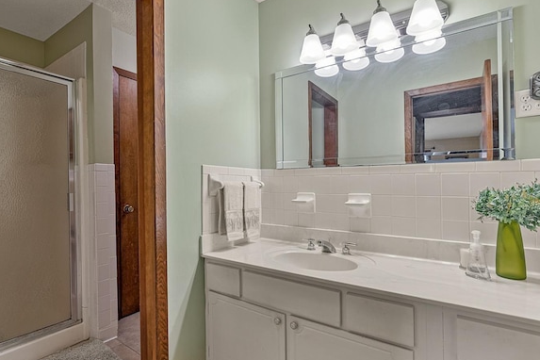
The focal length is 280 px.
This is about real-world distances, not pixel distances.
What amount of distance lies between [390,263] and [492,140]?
706 mm

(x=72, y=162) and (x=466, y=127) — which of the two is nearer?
(x=466, y=127)

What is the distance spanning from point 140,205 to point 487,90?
1.66 meters

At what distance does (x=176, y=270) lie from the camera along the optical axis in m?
1.39

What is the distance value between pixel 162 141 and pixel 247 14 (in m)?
1.17

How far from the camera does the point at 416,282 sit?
3.54 ft

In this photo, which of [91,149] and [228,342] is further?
[91,149]

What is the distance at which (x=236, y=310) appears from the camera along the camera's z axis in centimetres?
138

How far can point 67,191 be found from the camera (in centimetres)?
202

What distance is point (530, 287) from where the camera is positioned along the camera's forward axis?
1042mm

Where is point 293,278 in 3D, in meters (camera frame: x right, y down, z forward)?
(0.10, 0.43, 1.22)

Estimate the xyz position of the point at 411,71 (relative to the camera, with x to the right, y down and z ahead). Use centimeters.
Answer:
(72, -56, 148)

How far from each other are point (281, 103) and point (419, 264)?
1.24 meters

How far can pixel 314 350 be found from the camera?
3.84ft

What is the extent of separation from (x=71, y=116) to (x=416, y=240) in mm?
2419

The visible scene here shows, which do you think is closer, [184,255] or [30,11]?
[184,255]

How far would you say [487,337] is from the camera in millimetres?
865

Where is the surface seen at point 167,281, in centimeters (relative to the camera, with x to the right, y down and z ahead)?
(-50, 49, 134)

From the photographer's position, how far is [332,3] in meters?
1.72

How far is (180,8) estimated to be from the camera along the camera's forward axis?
4.81 ft

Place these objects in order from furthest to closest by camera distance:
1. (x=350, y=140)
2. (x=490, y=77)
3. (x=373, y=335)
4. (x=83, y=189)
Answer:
(x=83, y=189), (x=350, y=140), (x=490, y=77), (x=373, y=335)

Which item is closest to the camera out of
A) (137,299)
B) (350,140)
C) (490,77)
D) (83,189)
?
(490,77)

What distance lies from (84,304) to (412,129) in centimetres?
244
